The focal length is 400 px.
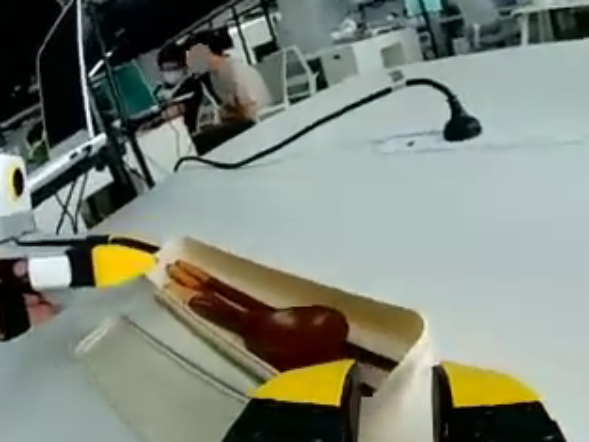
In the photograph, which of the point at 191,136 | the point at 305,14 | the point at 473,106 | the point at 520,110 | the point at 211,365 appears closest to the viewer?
the point at 211,365

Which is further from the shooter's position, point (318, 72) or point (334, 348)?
point (318, 72)

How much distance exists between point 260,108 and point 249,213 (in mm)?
2154

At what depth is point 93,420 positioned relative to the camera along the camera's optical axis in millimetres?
189

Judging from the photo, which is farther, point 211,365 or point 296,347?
point 211,365

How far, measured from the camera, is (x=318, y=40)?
4.871m

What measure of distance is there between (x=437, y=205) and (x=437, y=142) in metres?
0.130

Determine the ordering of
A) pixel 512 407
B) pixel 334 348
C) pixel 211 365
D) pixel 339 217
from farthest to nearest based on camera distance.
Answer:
pixel 339 217, pixel 211 365, pixel 334 348, pixel 512 407

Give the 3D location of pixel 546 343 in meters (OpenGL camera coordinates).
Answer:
(0.092, -0.050, -0.124)

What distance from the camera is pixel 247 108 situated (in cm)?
235.0

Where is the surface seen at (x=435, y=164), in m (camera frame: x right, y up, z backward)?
(0.116, 0.047, -0.313)

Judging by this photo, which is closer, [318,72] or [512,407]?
[512,407]

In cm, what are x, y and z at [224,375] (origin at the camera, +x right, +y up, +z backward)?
(-3.8, -7.6, -18.7)

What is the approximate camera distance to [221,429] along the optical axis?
155 mm

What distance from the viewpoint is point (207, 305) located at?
230mm

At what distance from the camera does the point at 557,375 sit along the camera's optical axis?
4.34 inches

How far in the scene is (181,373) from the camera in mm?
200

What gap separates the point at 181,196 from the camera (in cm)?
53.6

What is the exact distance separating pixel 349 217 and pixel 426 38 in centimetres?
406.3

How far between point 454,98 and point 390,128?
0.425ft

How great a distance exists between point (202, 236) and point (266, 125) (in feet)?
1.553

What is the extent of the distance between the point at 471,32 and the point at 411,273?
4.062 metres

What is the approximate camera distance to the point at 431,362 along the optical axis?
0.146 m
